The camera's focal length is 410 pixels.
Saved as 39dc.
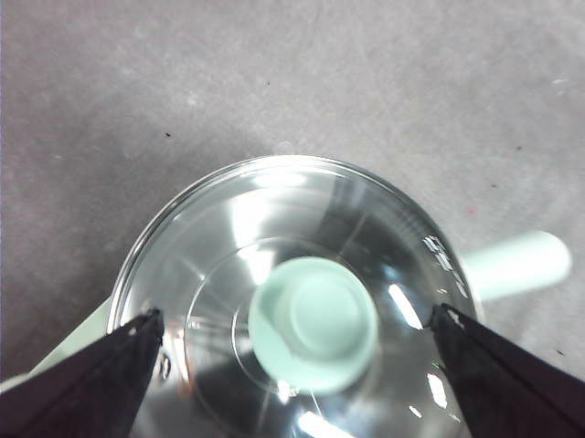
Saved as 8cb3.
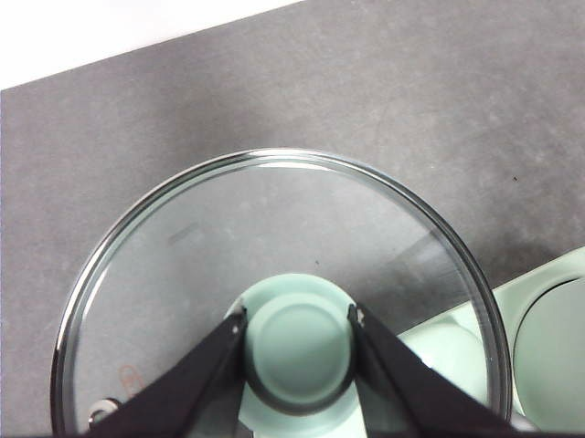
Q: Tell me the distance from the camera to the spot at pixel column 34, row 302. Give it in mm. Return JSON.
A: {"value_mm": 356}
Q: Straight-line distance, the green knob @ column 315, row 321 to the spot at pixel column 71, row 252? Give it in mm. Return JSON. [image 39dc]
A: {"value_mm": 248}
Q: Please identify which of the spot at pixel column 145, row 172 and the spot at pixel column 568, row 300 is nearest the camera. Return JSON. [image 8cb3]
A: {"value": "spot at pixel column 568, row 300"}
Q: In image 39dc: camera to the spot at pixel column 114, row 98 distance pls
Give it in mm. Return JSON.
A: {"value_mm": 356}
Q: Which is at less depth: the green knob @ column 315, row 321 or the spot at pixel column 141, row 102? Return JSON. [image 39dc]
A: {"value": "green knob @ column 315, row 321"}
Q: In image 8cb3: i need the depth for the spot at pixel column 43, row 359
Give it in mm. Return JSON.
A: {"value_mm": 342}
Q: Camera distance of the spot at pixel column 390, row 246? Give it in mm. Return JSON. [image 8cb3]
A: {"value_mm": 381}
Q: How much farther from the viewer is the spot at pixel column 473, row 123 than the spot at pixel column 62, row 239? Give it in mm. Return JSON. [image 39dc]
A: {"value_mm": 89}
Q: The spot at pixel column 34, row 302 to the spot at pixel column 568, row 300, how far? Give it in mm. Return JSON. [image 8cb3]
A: {"value_mm": 424}
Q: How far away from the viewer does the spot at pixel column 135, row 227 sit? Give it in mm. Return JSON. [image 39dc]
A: {"value_mm": 323}
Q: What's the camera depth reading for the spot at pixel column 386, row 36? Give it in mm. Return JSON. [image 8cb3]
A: {"value_mm": 476}
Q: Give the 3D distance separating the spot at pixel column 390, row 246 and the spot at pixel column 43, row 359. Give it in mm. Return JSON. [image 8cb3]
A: {"value_mm": 310}
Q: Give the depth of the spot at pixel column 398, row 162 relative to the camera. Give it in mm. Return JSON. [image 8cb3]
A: {"value_mm": 423}
